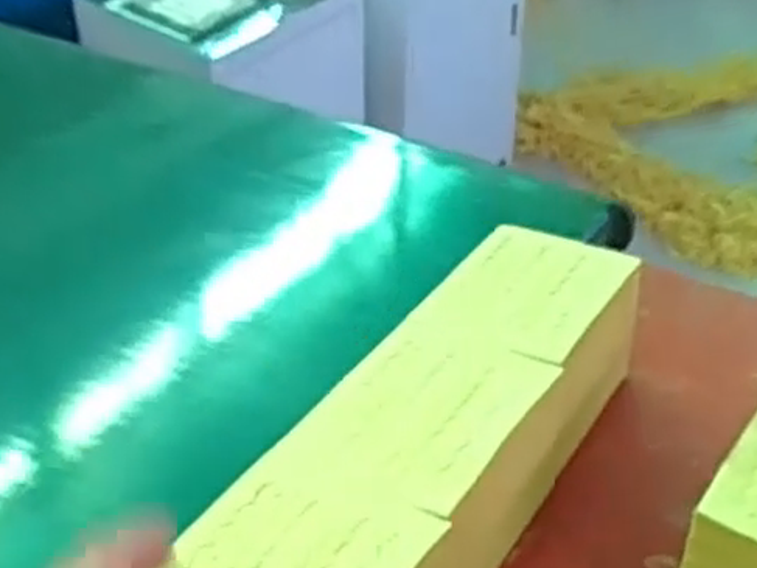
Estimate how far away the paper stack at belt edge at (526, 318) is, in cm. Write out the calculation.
Edge pixels: (476, 247), (618, 383)
Real size ~ 14.7 cm
Size in pixels = sqrt((618 - 476)**2 + (383 - 247)**2) = 197 px
Focal length ~ 1030 px
Depth = focal length * real size / size in pixels = 1030 * 14.7 / 197 = 76.9 cm
